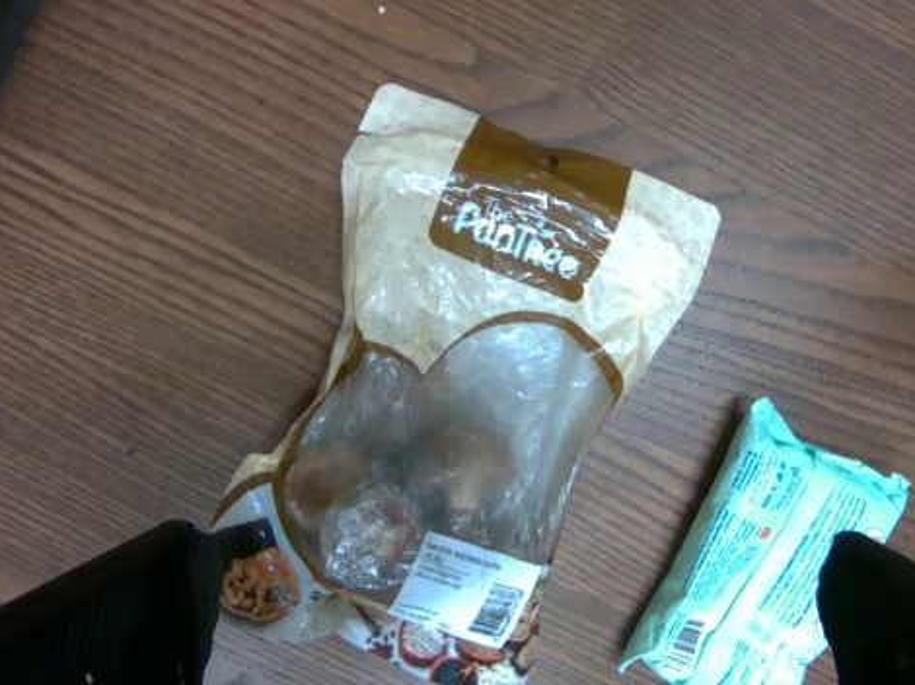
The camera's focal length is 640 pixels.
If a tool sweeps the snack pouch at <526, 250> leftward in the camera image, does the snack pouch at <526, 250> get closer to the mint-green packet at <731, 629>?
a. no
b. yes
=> a.
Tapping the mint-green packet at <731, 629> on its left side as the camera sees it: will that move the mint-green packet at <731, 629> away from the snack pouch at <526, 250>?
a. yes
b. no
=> a.
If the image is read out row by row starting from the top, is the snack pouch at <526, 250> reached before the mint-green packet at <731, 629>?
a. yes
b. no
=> a.
